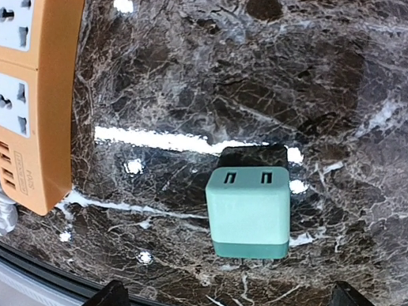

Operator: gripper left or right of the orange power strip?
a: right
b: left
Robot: a
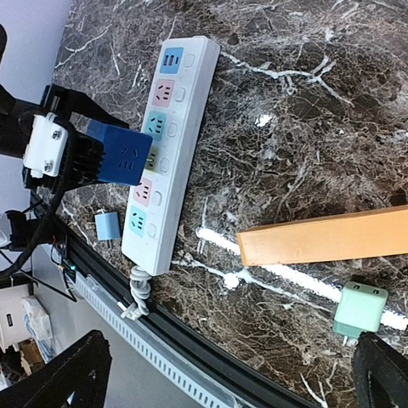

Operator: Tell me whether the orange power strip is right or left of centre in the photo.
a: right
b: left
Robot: a
